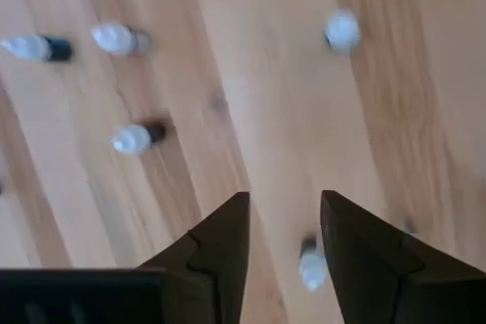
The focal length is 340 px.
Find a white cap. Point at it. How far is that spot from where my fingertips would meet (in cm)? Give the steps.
Where the fingertips would meet: at (288, 208), depth ≈ 11.0 cm
White cap: at (343, 31), depth ≈ 17.6 cm
Ahead = object depth - fingertip depth = 17.6 - 11.0 = 6.6 cm
Right of the fingertips ≈ 3.5 cm
Down from the fingertips ≈ -8.2 cm
Distance = √(ahead² + right² + down²) = √(6.6² + 3.5² + (-8.2)²) = 11.1 cm
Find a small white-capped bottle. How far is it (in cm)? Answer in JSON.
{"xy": [121, 41], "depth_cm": 20.2}
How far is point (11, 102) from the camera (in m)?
0.263
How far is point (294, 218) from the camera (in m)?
0.242
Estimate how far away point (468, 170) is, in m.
0.216
